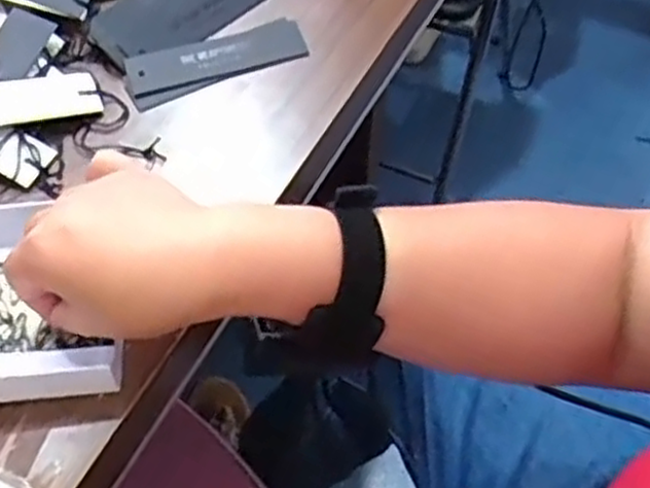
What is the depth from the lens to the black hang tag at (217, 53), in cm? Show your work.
Edges: (125, 82), (302, 35)
Actual size across the view ≈ 12.9 cm
Size in pixels = √((302 − 125)² + (82 − 35)²) = 183 px
Focal length ≈ 770 px
Depth = focal length × actual size ÷ size in pixels = 770 × 12.9 ÷ 183 = 54.3 cm
